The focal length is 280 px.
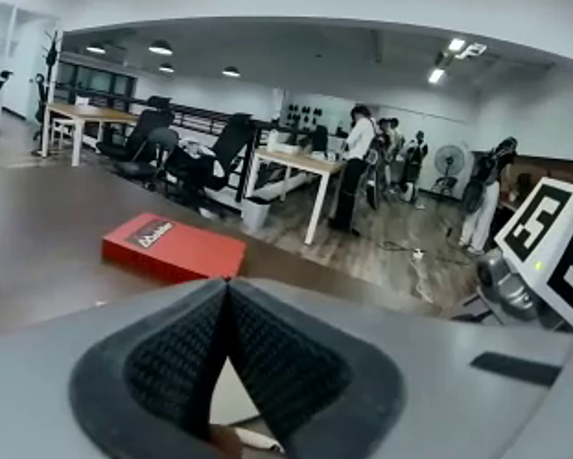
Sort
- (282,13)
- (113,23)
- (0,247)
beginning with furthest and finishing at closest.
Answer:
(113,23)
(282,13)
(0,247)

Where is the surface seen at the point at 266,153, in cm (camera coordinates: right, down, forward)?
(-17.5, -69.3, 252.2)

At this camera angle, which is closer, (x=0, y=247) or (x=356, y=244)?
(x=0, y=247)

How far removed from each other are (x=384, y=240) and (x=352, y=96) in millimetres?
2845

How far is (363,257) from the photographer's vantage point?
271.7 cm

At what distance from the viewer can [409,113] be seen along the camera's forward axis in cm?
497.0

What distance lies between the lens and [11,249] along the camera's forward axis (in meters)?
0.346

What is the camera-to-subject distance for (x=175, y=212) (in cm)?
73.2

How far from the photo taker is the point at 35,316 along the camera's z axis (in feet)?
0.914

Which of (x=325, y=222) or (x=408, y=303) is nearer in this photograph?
(x=408, y=303)

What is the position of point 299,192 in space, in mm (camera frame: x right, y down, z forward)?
(211, -569, 4429)

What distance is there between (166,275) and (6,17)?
5887 millimetres

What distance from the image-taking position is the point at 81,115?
2.359 m

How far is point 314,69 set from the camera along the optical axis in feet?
14.734

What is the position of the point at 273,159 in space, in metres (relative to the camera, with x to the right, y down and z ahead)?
(-0.106, -0.631, 2.497)

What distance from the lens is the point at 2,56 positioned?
8.414 feet

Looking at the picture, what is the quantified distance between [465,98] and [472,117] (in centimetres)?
36.3

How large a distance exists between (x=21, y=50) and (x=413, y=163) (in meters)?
8.139

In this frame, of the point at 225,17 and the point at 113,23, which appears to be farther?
the point at 113,23

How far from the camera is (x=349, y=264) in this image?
8.133 feet

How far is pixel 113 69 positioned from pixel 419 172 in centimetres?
639.7

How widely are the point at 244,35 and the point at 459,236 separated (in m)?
4.797

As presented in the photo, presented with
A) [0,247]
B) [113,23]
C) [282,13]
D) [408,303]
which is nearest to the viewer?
[0,247]
